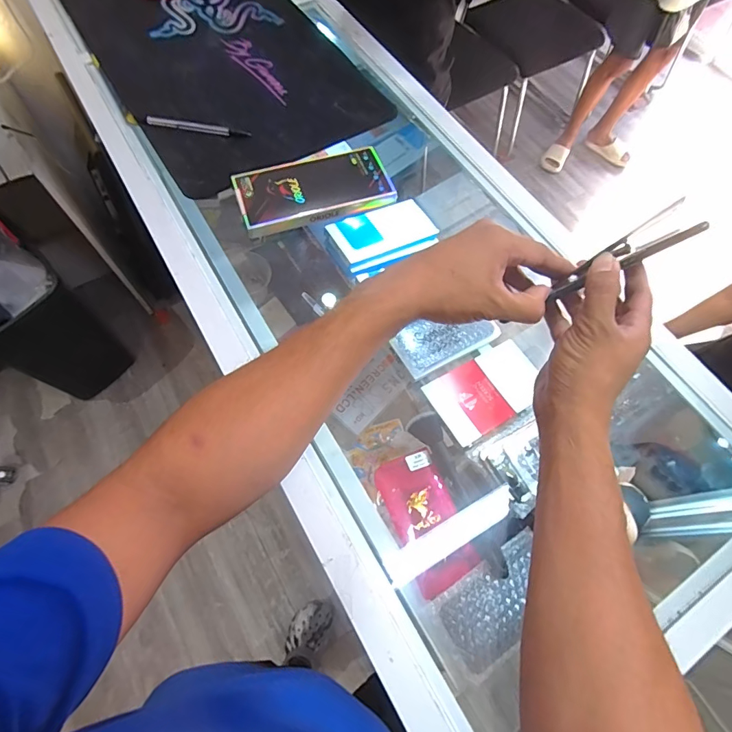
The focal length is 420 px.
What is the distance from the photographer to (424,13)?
2.171 ft

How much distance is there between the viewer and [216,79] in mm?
553

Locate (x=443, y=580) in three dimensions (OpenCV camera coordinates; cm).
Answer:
(9.3, 25.8, 50.1)

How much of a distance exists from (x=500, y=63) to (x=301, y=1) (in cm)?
135.3

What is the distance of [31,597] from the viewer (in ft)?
0.664

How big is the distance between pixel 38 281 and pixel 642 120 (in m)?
2.636

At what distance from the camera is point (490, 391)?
598 millimetres

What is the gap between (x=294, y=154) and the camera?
0.504 metres

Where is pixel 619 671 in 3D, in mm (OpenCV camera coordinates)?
(148, 179, 243)

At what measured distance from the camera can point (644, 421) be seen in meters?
0.589

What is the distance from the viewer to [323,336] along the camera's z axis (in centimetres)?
32.2

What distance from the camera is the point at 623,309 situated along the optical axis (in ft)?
1.133

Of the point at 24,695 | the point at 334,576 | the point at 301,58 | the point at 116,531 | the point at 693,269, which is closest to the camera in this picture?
the point at 24,695

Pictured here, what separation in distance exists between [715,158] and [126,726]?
282.2 cm

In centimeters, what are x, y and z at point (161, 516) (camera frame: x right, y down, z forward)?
(-13.4, 9.9, 27.3)

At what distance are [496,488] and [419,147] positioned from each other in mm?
662

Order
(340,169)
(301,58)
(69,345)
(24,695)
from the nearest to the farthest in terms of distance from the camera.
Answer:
(24,695), (340,169), (301,58), (69,345)

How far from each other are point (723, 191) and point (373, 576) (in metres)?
2.598

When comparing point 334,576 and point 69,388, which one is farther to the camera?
point 69,388

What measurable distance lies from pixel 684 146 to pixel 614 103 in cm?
39.2

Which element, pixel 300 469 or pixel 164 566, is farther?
pixel 300 469

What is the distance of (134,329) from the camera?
5.900 ft
